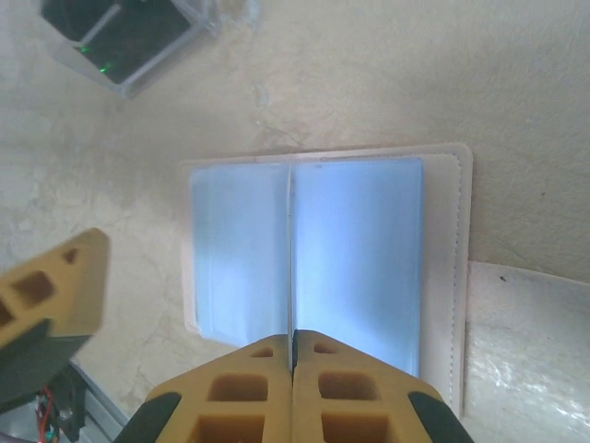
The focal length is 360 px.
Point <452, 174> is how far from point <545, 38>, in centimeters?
A string stretched from point <545, 38> to point <452, 174> would measure 4.8cm.
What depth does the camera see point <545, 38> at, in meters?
Measured from the camera, point <545, 38> is 0.110m away.
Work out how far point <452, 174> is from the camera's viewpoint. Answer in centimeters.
Point <452, 174> is at a depth of 12.9cm.
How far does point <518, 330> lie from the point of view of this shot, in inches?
From where the picture was taken, point <518, 330> is about 4.7in away.
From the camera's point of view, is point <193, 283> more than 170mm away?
Yes.
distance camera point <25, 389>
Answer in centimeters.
The estimated depth of point <25, 389> from the camera is 12.5cm.
